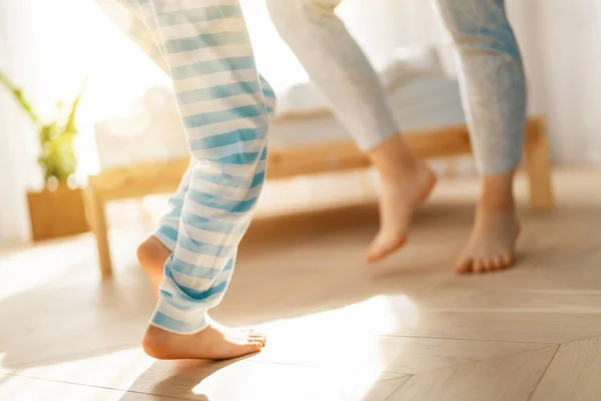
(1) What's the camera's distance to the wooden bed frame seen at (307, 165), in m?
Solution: 2.97 m
